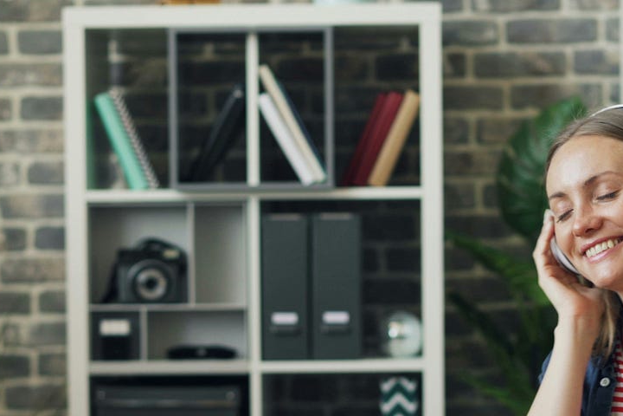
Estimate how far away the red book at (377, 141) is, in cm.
273.6
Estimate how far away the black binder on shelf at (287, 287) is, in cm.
264.1
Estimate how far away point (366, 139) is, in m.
2.756
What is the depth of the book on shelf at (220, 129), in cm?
266.8
